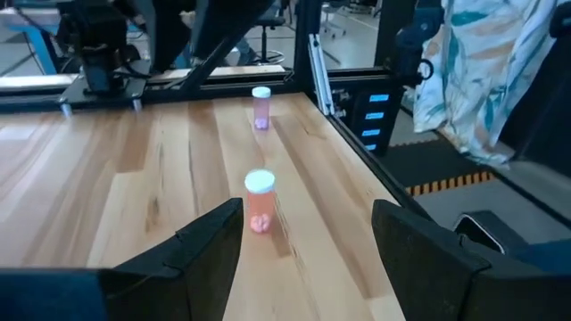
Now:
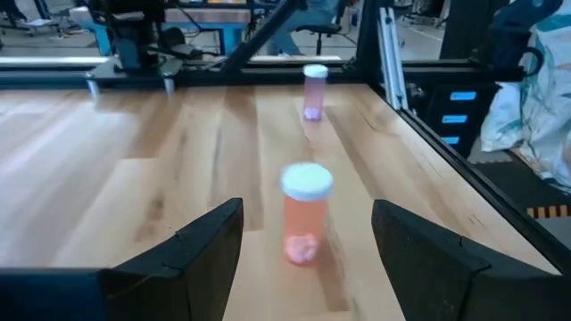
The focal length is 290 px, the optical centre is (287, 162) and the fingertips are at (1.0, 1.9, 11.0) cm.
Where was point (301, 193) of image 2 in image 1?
[258, 188]
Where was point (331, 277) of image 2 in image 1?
[280, 239]
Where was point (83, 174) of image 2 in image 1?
[89, 188]
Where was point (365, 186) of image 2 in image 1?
[301, 179]
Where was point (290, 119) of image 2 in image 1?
[244, 128]
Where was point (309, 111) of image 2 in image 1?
[258, 121]
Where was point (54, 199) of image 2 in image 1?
[72, 210]
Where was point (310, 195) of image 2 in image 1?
[265, 188]
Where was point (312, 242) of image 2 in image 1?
[266, 219]
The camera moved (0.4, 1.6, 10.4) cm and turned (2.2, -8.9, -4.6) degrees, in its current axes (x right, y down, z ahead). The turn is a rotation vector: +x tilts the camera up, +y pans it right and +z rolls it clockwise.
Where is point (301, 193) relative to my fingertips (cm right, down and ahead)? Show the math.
In image 1: (258, 188)
Lens distortion: small
Without the rotation = (258, 188) rotated by (-2.2, 8.9, 4.6) degrees = (301, 199)
Parallax in y = 199 - 193 = 6 px, too small to triangulate
Estimated depth ≈ 14.9 cm
Right of the camera = (x - centre x) · depth / focal length = (301 - 287) · 14.9 / 290 = 0.7 cm
Down from the camera = (y - centre y) · depth / focal length = (193 - 162) · 14.9 / 290 = 1.6 cm
Offset = (right, down, depth) - fingertips = (0.7, 1.6, 14.9) - (1.0, 1.9, 11.0) = (-0.3, -0.3, 3.9) cm
Is that point where the fingertips would close? no
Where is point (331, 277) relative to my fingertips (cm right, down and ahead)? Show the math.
In image 1: (280, 239)
Lens distortion: small, but there's too little parallax to triangulate reliably
Estimated depth ≈ 17.3 cm
Right of the camera = (x - centre x) · depth / focal length = (331 - 287) · 17.3 / 290 = 2.6 cm
Down from the camera = (y - centre y) · depth / focal length = (277 - 162) · 17.3 / 290 = 6.9 cm
Offset = (right, down, depth) - fingertips = (2.6, 6.9, 17.3) - (1.0, 1.9, 11.0) = (1.6, 5.0, 6.3) cm
Is that point where the fingertips would close? no
